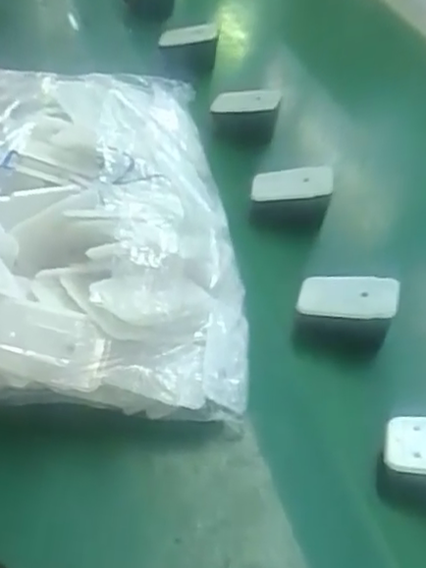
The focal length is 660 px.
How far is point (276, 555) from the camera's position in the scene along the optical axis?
1.181 ft

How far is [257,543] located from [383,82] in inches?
39.82

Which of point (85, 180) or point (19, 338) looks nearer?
point (19, 338)

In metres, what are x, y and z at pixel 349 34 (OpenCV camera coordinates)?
(0.225, -0.416, 1.190)

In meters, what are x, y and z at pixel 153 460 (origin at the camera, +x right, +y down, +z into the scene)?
(-0.036, 0.107, 0.393)

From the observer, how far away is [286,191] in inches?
23.22

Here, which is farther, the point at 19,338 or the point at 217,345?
the point at 217,345

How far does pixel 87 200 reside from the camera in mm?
433

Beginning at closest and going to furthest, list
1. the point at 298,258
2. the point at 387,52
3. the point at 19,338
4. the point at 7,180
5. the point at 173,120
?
the point at 19,338
the point at 7,180
the point at 173,120
the point at 298,258
the point at 387,52

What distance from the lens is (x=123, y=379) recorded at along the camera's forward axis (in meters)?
0.39

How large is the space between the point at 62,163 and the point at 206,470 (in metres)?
0.22

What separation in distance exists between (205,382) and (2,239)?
0.509 feet

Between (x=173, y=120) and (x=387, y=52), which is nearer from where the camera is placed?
(x=173, y=120)

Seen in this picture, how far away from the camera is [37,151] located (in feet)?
1.45

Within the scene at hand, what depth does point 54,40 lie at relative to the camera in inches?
36.68

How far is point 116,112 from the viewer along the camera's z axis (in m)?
0.48

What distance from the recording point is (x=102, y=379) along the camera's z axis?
0.39m

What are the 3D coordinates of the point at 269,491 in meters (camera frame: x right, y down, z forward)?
(0.034, 0.127, 0.403)

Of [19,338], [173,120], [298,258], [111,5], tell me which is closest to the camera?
[19,338]

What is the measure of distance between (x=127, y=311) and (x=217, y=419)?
3.67 inches

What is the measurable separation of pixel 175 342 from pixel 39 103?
0.20 metres

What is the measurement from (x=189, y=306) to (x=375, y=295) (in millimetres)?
148

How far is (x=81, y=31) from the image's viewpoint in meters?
0.87
